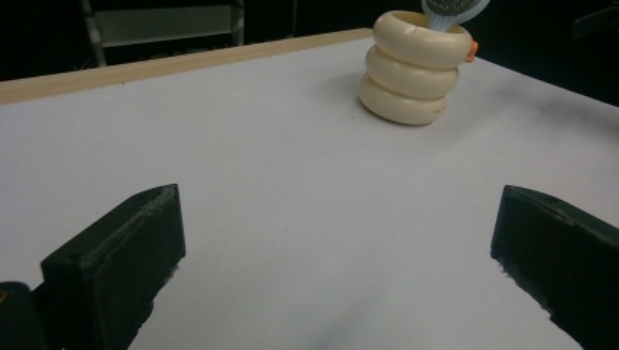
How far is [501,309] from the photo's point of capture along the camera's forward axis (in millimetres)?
194

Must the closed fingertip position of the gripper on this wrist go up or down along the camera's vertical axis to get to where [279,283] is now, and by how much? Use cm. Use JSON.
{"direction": "down", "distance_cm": 5.6}

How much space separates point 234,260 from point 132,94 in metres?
0.228

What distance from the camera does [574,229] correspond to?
65mm

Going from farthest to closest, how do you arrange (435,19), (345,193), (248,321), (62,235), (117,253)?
1. (435,19)
2. (345,193)
3. (62,235)
4. (248,321)
5. (117,253)

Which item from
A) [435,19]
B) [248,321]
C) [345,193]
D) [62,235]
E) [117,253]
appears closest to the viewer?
[117,253]

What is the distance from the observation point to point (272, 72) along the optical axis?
41.6 cm

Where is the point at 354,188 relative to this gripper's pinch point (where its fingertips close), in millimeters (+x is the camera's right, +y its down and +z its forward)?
(27, 4, 147)

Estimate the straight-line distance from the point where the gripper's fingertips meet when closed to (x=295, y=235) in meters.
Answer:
0.106

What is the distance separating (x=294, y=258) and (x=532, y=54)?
2.212ft

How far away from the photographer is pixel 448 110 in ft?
1.355

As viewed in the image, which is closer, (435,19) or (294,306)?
(294,306)

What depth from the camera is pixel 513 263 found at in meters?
0.081

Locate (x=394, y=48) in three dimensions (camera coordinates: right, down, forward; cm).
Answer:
(8.4, -12.4, 30.9)

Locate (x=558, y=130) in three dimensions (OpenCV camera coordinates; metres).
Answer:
(0.333, -0.060, 0.421)

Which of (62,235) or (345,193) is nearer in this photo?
(62,235)

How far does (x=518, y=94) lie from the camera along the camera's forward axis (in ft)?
1.667

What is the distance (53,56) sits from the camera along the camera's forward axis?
3.814 ft

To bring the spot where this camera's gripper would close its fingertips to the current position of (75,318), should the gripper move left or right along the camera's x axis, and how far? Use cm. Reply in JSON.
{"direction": "left", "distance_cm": 5.0}

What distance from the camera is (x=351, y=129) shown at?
335 mm

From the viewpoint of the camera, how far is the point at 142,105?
0.999ft

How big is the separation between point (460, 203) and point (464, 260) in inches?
2.49

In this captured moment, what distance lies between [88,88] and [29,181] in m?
0.185

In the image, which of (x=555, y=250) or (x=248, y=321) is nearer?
(x=555, y=250)

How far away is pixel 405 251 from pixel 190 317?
0.459 feet

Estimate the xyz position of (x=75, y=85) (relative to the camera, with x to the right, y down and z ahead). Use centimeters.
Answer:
(-26.4, -10.1, 35.5)

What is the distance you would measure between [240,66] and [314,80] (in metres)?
0.100
